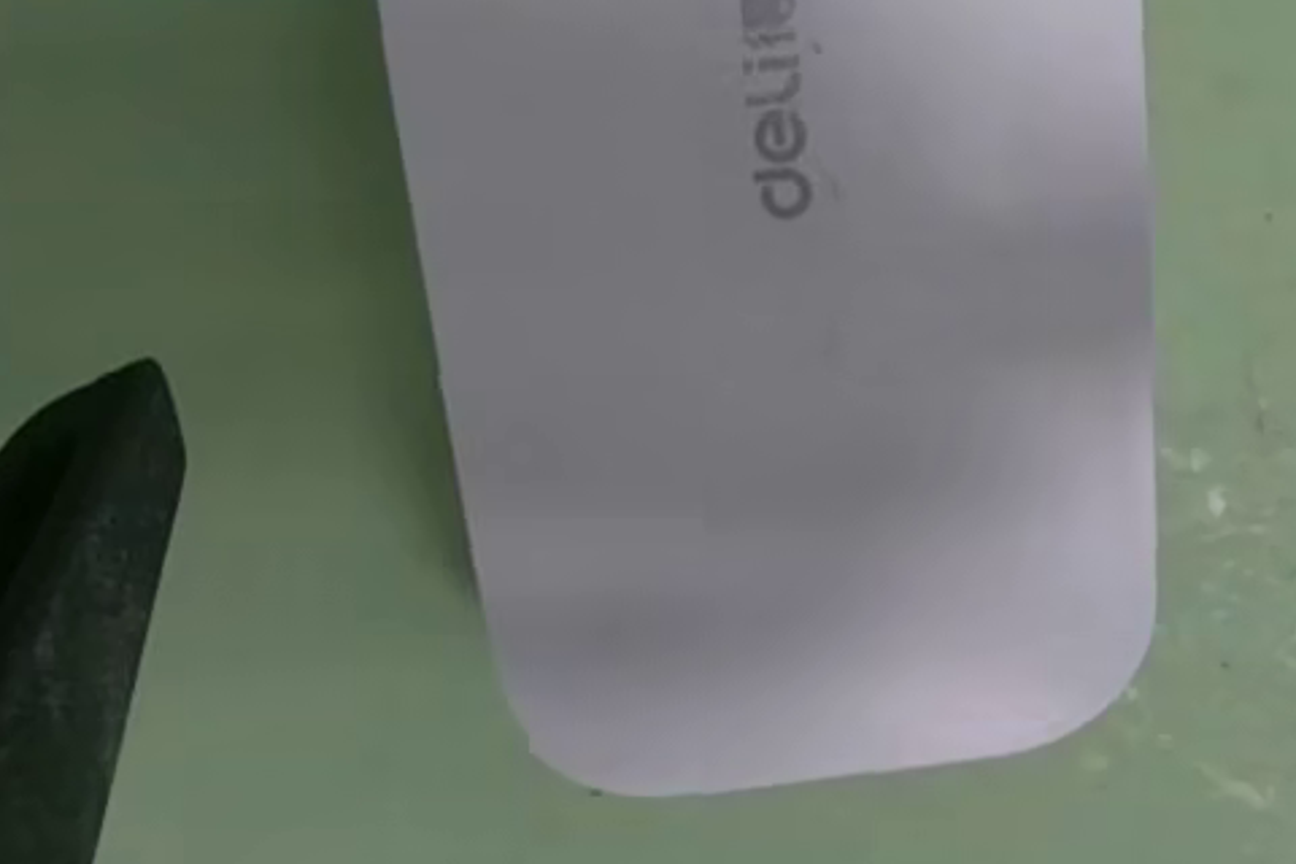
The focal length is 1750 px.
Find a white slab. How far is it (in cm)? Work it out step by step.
Pixel: (784, 268)
Edge pixels: (403, 160), (1146, 106)
Apparent span = sqrt((1146 - 403)**2 + (160 - 106)**2) = 745 px
True span ~ 6.0 cm
Depth = focal length * true span / apparent span = 1750 * 6.0 / 745 = 14.1 cm
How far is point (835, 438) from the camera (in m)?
0.148
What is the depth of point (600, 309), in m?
0.144
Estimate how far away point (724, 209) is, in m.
0.141
